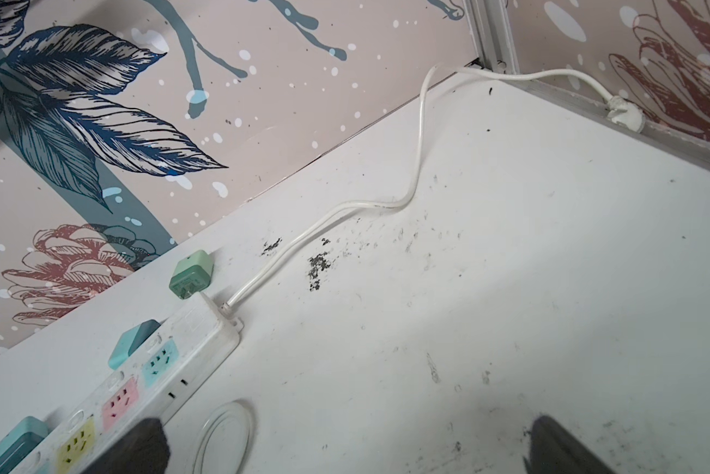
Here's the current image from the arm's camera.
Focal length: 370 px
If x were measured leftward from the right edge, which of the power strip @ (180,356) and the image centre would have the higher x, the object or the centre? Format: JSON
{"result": "the object"}
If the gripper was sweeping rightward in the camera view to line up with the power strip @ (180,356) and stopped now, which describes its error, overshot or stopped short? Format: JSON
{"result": "overshot"}
